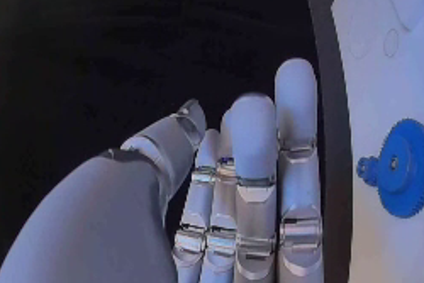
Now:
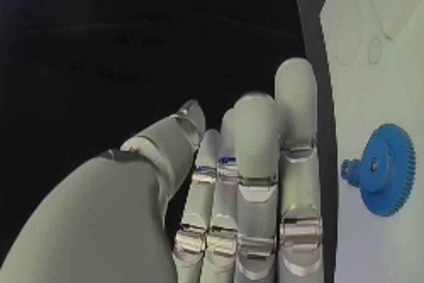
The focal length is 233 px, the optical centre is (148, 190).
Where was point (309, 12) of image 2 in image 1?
[320, 5]
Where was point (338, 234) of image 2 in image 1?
[352, 236]
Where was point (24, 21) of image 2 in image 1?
[28, 17]
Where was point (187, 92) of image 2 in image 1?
[193, 89]
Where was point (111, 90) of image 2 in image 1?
[115, 86]
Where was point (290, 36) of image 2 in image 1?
[299, 31]
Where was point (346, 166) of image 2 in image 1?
[363, 164]
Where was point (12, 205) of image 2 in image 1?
[15, 203]
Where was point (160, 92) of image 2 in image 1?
[165, 88]
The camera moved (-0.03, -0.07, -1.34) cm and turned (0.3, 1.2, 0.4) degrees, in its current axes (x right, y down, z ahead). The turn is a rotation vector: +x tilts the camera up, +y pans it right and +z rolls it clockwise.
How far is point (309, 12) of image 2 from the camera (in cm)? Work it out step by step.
Match in image 1: (320, 5)
Lens distortion: too large to triangulate
Depth by eye ≈ 24.7 cm
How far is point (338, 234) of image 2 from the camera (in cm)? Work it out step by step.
Match in image 1: (352, 236)
Lens distortion: too large to triangulate
Depth by eye ≈ 17.6 cm
